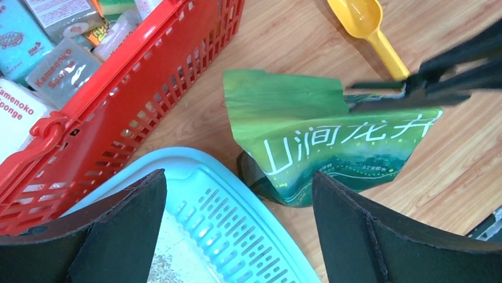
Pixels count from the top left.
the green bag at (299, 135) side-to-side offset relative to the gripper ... 0.05 m right
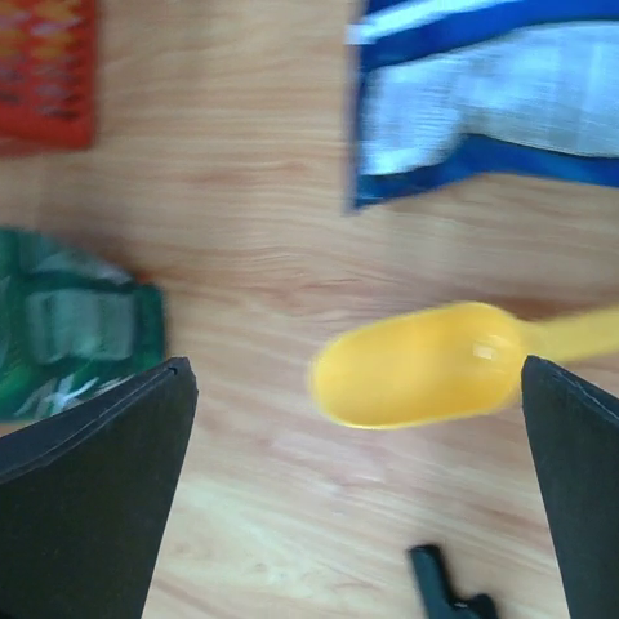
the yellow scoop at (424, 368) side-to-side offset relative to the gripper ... 0.04 m right
